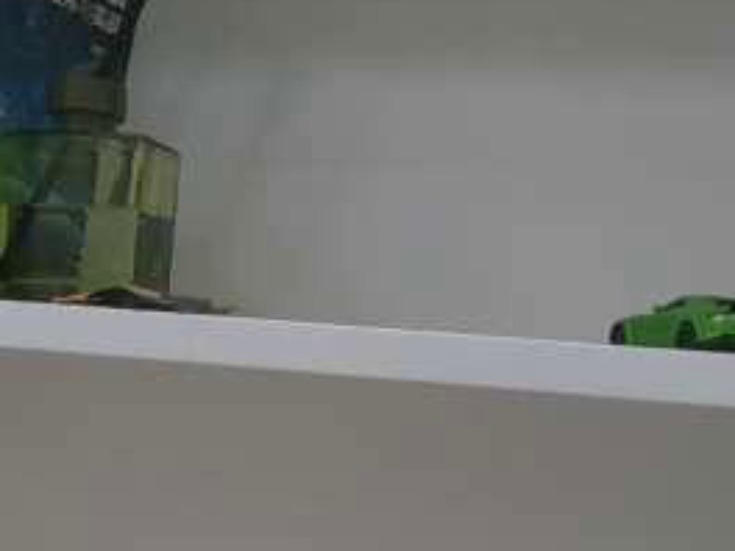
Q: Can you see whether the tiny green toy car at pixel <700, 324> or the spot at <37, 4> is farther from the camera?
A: the spot at <37, 4>
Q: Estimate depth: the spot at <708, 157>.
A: 607 mm
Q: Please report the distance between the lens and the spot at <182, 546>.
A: 623 mm
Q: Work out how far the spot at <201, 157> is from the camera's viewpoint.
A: 647 mm
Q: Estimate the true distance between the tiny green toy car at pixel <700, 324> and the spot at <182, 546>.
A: 340 mm
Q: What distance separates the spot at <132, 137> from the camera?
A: 520 mm
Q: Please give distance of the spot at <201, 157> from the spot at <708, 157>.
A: 281 mm
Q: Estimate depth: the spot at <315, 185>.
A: 636 mm
